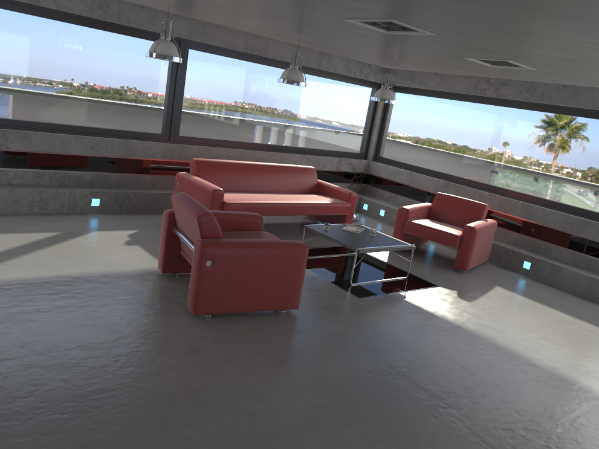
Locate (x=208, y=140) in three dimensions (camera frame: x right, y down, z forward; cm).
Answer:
(-141, -131, 838)

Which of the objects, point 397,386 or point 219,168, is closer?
point 397,386

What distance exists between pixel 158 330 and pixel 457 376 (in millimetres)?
2398

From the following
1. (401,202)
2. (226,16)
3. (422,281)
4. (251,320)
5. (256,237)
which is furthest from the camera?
(401,202)

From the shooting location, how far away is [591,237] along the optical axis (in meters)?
7.44

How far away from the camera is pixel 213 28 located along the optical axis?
7803 millimetres

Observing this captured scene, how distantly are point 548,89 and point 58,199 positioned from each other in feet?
23.0

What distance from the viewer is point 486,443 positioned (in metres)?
3.43

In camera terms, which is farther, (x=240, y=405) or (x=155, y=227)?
(x=155, y=227)

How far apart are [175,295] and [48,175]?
321 centimetres

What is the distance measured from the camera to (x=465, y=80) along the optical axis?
29.3 ft

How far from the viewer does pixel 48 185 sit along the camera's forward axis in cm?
694

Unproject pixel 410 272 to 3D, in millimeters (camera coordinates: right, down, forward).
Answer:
(1438, 625, 6918)

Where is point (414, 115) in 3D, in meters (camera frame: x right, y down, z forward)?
(2.15, -2.04, 9.98)

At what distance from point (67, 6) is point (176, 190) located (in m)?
2.59

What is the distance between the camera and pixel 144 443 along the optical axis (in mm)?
2894

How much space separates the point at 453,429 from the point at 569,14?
2.64 metres

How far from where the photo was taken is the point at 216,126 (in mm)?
8449

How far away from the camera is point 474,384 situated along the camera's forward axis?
13.8ft

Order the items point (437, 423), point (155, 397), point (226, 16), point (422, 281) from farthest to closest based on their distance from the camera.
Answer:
point (422, 281) → point (226, 16) → point (437, 423) → point (155, 397)

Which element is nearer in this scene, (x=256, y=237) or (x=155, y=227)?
(x=256, y=237)

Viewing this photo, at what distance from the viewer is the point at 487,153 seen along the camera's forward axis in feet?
29.0

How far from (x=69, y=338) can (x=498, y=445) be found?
3.01m
